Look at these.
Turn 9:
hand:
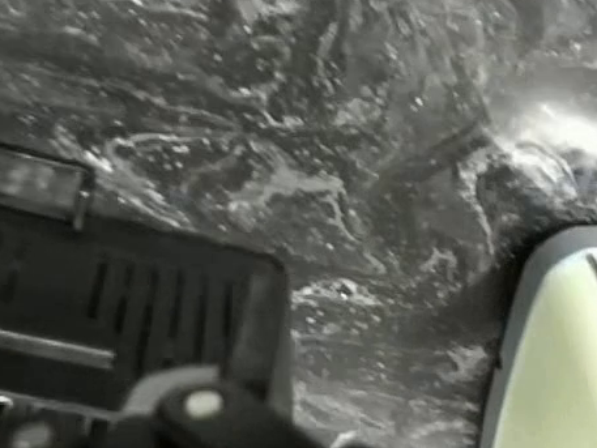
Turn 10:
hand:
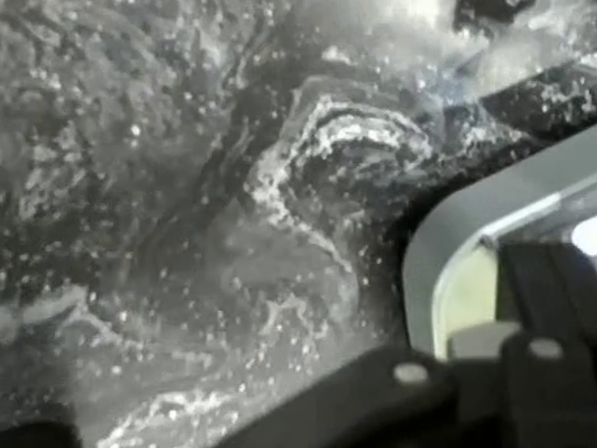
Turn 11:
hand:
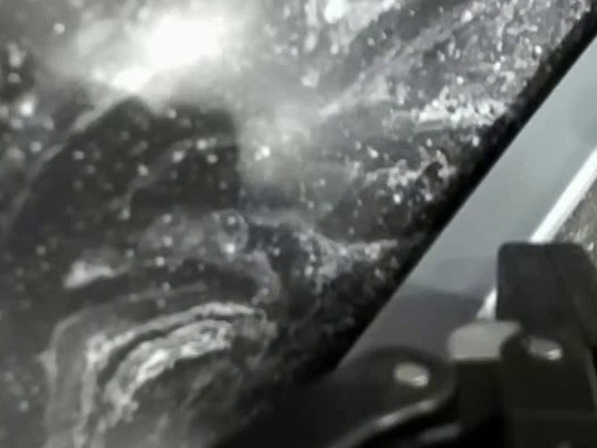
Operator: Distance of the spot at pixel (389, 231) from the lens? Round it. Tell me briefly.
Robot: Roughly 0.20 m from the viewpoint.
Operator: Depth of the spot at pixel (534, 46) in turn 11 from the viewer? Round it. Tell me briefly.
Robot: Around 0.21 m.
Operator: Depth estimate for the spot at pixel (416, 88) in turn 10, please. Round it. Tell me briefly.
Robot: Maybe 0.25 m.
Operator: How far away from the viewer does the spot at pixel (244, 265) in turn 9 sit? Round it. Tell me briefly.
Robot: It's 0.40 m away.
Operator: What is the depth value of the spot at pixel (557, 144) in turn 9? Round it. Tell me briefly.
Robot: The spot at pixel (557, 144) in turn 9 sits about 0.39 m away.
